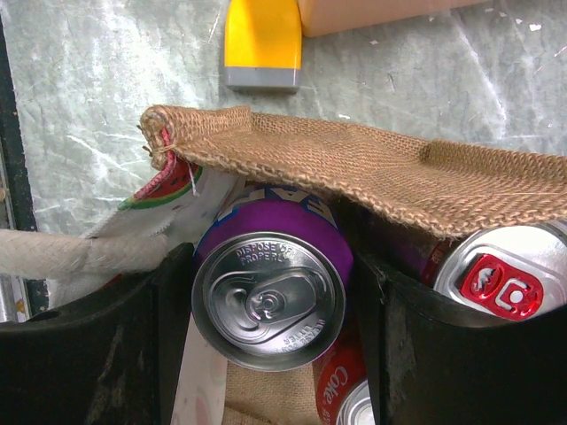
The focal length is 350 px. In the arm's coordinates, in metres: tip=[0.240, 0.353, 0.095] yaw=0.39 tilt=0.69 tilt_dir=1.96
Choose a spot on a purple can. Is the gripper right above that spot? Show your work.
Purple can: pixel (275, 260)
Going straight down, the gripper lands at: (282, 249)
Offset right in the picture ≈ 0.000 m
Offset up in the picture ≈ 0.013 m, after correcting for the viewing angle (in raw pixels, the point is below the landing spot)
Picture right, in the arm's axes = (cos(yaw), sin(yaw)) = (cos(0.39), sin(0.39)) = (0.925, 0.380)
Picture up, in the arm's axes = (-sin(yaw), cos(yaw)) = (-0.380, 0.925)
Move = offset right × picture right + offset up × picture up = 0.000 × (0.925, 0.380) + 0.013 × (-0.380, 0.925) = (-0.005, 0.012) m
Target = tip + move = (0.240, 0.353) + (-0.005, 0.012) = (0.235, 0.365) m
Distance to move = √((-0.005)² + 0.012²) = 0.013 m
Lined up (within 0.02 m)? 0.013 < 0.02, so yes
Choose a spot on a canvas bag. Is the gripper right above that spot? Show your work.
Canvas bag: pixel (449, 189)
Going straight down, the gripper lands at: (282, 249)
Offset right in the picture ≈ 0.053 m
Offset up in the picture ≈ 0.031 m
Picture right, in the arm's axes = (cos(yaw), sin(yaw)) = (cos(0.39), sin(0.39)) = (0.925, 0.380)
Picture up, in the arm's axes = (-sin(yaw), cos(yaw)) = (-0.380, 0.925)
Move = offset right × picture right + offset up × picture up = 0.053 × (0.925, 0.380) + 0.031 × (-0.380, 0.925) = (0.037, 0.049) m
Target = tip + move = (0.240, 0.353) + (0.037, 0.049) = (0.277, 0.402) m
Distance to move = √(0.037² + 0.049²) = 0.061 m
Lined up (within 0.02 m)? 0.061 ≥ 0.02, so no
